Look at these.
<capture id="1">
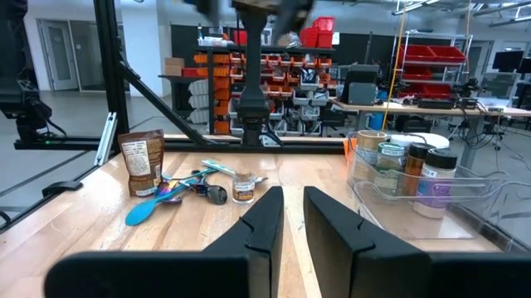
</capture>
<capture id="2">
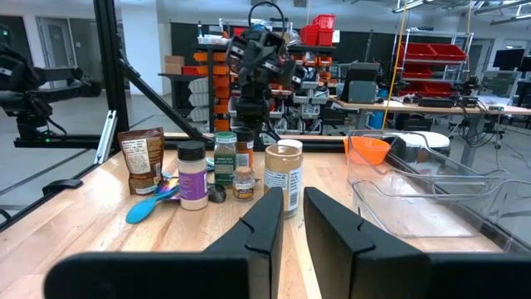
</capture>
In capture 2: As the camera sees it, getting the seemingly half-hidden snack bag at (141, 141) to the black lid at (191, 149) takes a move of 10.0 cm right, 1.3 cm down and 4.8 cm back.
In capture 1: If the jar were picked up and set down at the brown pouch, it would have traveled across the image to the left.
